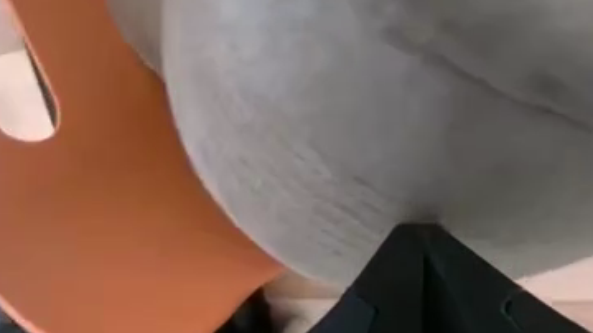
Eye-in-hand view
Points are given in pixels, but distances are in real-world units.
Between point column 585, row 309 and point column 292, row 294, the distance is 132 mm.
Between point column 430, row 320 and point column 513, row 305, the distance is 20 mm.
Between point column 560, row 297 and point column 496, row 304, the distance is 162 mm.
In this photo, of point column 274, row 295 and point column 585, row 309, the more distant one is point column 274, row 295.
